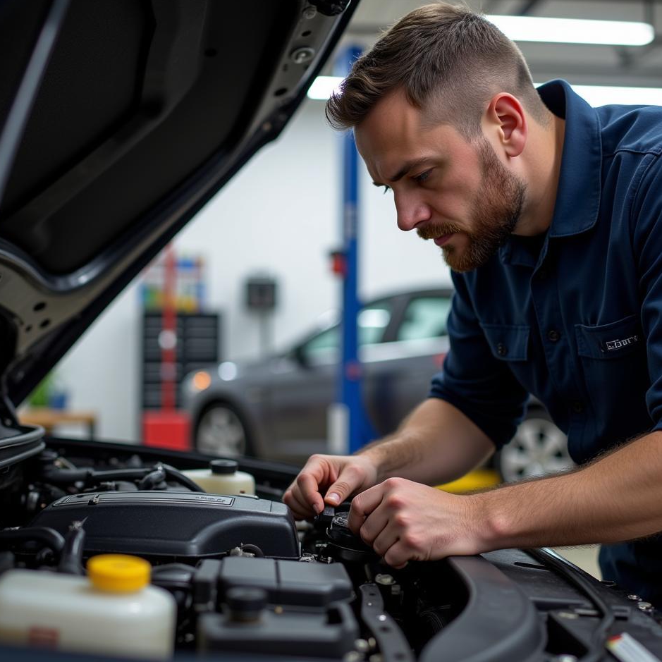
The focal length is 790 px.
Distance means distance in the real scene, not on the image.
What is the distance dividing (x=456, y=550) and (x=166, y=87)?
2.93 ft

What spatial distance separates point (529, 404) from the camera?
4402mm

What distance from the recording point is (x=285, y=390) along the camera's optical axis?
5.35 metres

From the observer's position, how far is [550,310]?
4.82 ft

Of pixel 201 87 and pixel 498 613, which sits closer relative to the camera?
pixel 498 613

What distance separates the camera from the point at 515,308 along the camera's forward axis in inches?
62.0

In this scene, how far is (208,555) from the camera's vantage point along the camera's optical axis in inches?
42.5

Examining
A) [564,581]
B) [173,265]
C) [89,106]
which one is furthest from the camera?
[173,265]

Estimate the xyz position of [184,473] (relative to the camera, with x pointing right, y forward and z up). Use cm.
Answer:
(-29, 156, -28)

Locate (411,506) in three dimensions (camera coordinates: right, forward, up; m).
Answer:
(0.11, 1.10, -0.25)

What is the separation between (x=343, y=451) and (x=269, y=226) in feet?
16.7

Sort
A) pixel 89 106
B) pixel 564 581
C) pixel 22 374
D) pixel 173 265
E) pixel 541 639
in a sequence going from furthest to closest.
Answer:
pixel 173 265 → pixel 22 374 → pixel 89 106 → pixel 564 581 → pixel 541 639

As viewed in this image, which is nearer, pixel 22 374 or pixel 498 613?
pixel 498 613

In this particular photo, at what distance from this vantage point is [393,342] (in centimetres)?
491

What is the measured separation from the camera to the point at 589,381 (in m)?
1.41

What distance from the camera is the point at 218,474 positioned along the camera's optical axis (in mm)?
1539

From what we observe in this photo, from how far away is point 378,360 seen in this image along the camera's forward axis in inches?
190

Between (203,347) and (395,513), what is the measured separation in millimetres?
7645

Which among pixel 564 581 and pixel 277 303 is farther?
pixel 277 303

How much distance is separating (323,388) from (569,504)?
163 inches

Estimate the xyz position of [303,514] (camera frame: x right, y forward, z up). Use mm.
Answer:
(-49, 1411, -329)

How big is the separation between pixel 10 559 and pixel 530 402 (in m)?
3.83

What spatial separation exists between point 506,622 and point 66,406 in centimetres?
755
